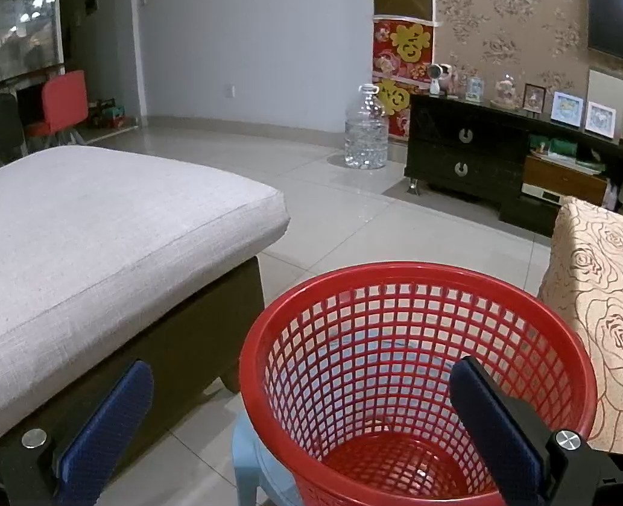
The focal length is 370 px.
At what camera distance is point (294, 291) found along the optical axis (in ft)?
0.84

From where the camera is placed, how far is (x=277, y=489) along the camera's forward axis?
0.28 metres

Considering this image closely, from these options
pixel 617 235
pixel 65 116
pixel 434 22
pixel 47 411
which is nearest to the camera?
pixel 47 411

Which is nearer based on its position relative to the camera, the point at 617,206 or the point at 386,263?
the point at 386,263

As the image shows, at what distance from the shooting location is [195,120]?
282.1cm

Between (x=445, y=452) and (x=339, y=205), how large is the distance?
124.1 centimetres

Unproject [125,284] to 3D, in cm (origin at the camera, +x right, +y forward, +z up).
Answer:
(-18.7, 34.3, -3.1)

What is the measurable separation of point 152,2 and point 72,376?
134.27 inches

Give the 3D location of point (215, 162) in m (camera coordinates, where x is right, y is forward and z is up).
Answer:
(-0.538, 2.020, 0.512)

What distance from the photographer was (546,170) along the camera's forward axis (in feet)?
3.99

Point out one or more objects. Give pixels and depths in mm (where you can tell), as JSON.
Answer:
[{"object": "water jug", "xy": [366, 136]}, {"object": "pale cushion", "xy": [16, 269], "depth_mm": 318}, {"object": "dark TV cabinet", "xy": [511, 160], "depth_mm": 1268}, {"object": "red mesh waste basket", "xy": [414, 395]}, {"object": "pale blue stool", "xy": [257, 480]}]

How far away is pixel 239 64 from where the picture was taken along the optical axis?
2.35 meters

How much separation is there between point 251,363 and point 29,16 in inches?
139.49

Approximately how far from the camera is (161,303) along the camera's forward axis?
38.8cm

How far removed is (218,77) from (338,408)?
272.3cm

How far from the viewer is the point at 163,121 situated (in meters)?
3.08

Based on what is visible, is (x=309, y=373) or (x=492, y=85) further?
(x=492, y=85)

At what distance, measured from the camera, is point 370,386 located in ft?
1.04
